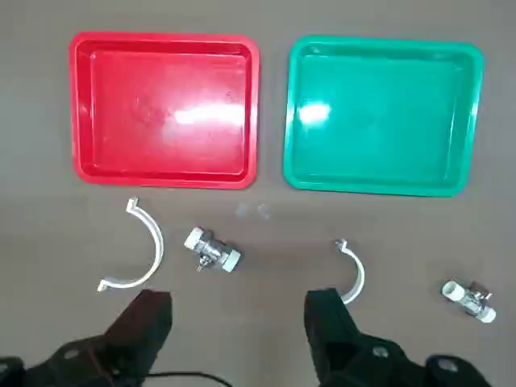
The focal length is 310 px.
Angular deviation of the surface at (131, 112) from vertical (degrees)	90
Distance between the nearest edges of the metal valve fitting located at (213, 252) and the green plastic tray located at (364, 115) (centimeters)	16
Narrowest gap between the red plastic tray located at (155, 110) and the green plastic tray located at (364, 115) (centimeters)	5
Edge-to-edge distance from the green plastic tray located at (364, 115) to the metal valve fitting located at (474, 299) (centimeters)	17
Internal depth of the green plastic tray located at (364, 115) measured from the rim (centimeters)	2
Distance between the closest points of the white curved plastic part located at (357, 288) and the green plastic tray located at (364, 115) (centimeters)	9
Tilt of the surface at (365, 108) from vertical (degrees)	90
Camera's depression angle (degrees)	83
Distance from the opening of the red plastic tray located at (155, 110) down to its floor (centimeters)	2
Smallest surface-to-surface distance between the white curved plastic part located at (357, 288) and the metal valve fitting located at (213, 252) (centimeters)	19
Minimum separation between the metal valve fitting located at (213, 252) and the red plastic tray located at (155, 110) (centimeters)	7
